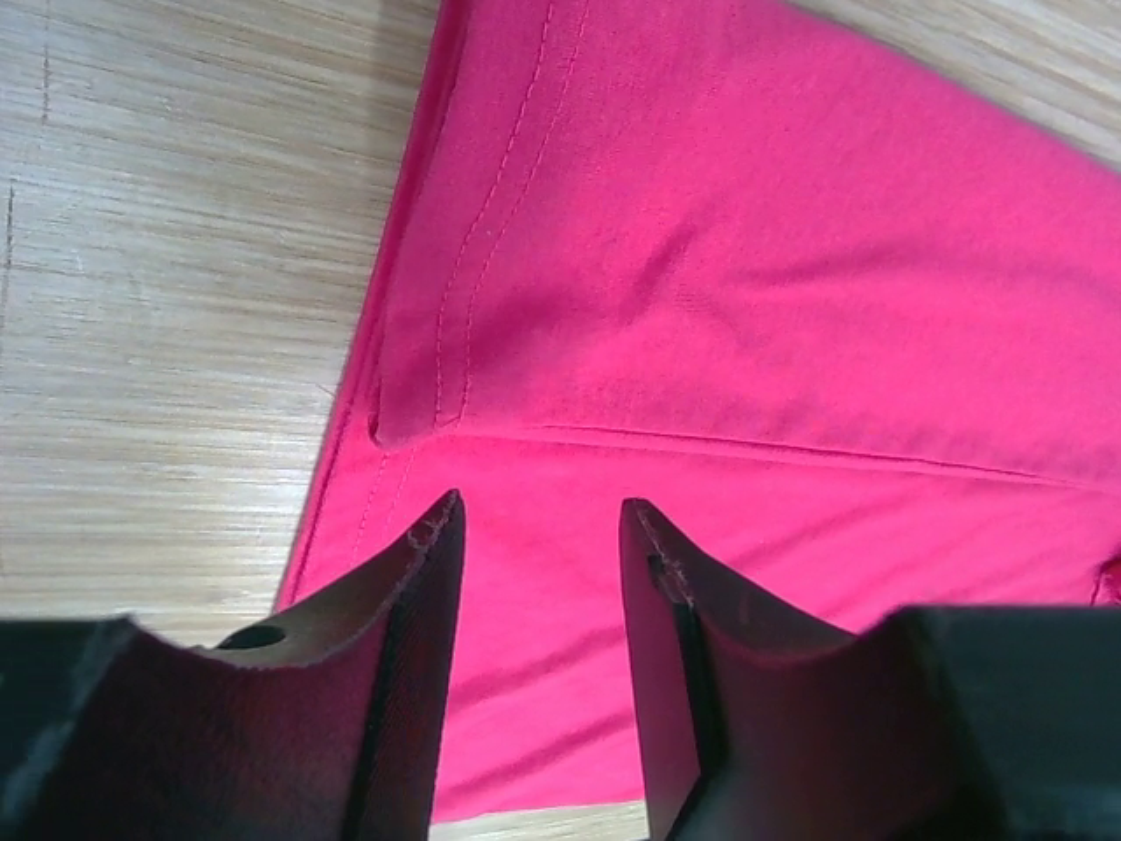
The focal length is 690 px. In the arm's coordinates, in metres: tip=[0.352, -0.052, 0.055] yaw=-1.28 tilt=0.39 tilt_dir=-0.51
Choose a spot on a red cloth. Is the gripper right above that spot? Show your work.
Red cloth: at (719, 263)
Going straight down, the gripper lands at: (506, 415)
Offset right in the image ≈ 0.057 m
Offset up in the image ≈ 0.035 m
Image right, in the arm's axes = (cos(yaw), sin(yaw)) = (cos(-1.28), sin(-1.28)) = (0.287, -0.958)
Image up, in the arm's axes = (-sin(yaw), cos(yaw)) = (0.958, 0.287)
Move = offset right × image right + offset up × image up = 0.057 × (0.287, -0.958) + 0.035 × (0.958, 0.287) = (0.050, -0.045) m
Target = tip + move = (0.352, -0.052) + (0.050, -0.045) = (0.402, -0.097) m
Distance to move = √(0.050² + (-0.045)²) = 0.067 m
Lined up (within 0.02 m)? 0.067 ≥ 0.02, so no
